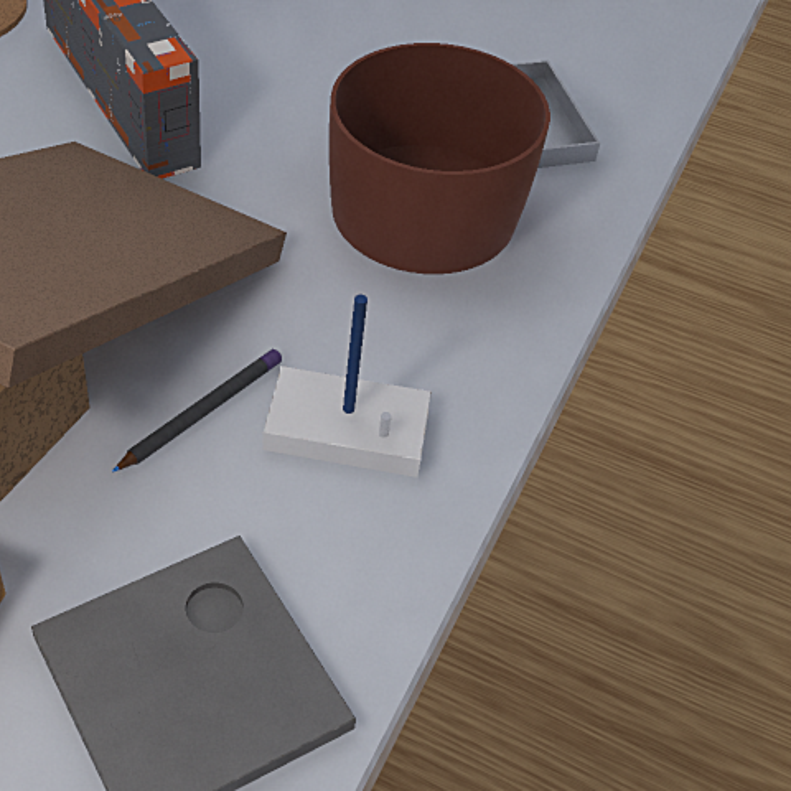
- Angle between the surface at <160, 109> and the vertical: 0°
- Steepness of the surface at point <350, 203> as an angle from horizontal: 85°
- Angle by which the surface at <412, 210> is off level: 87°
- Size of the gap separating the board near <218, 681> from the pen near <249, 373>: 57 mm
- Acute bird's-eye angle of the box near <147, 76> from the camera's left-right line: 60°
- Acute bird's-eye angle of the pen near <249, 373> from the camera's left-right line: 48°
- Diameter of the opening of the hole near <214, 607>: 23 mm
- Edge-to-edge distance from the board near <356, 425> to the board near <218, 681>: 52 mm
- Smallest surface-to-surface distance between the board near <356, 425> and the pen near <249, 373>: 8 mm
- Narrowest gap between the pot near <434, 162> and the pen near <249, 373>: 84 mm
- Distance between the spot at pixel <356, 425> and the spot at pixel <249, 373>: 59 mm
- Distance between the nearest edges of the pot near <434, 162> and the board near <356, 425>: 86 mm
